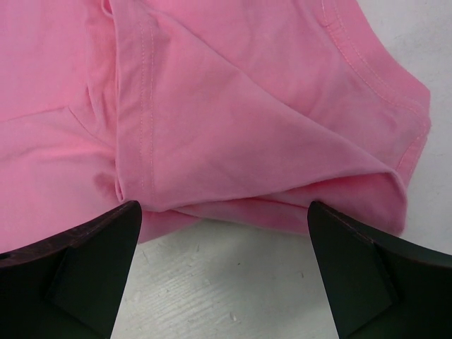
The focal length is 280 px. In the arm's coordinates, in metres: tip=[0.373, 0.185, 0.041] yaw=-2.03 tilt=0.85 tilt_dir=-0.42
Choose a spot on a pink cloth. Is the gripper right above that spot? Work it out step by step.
Pink cloth: pixel (242, 111)
Spot straight below the gripper: (220, 200)
Offset right in the image ≈ 0.013 m
Offset up in the image ≈ 0.052 m
Image right, in the arm's axes = (cos(yaw), sin(yaw)) = (cos(-2.03), sin(-2.03)) = (-0.443, -0.896)
Image up, in the arm's axes = (-sin(yaw), cos(yaw)) = (0.896, -0.443)
Move = offset right × image right + offset up × image up = 0.013 × (-0.443, -0.896) + 0.052 × (0.896, -0.443) = (0.041, -0.035) m
Goal = tip + move = (0.373, 0.185) + (0.041, -0.035) = (0.414, 0.150) m
Length of the move = √(0.041² + (-0.035)²) = 0.054 m
Lined up (within 0.02 m)? 0.054 ≥ 0.02, so no
